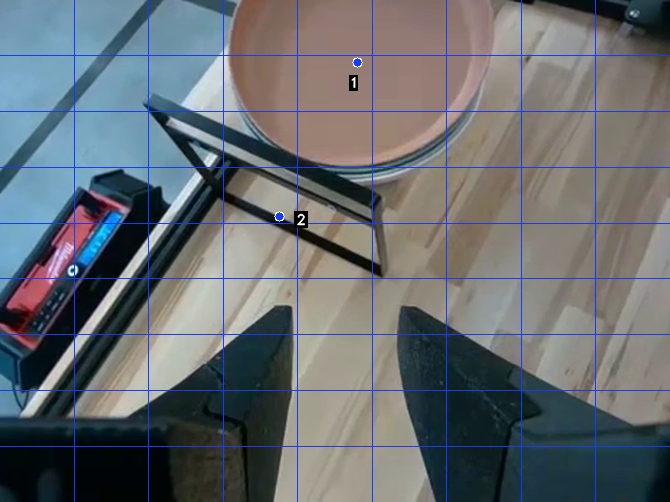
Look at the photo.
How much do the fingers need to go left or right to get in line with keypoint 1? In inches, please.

1.0 inches right

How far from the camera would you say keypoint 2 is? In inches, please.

20.0 inches

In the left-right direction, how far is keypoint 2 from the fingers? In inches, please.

1.7 inches left

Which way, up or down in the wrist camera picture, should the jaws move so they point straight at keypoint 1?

up

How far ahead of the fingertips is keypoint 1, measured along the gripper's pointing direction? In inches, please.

11.0 inches

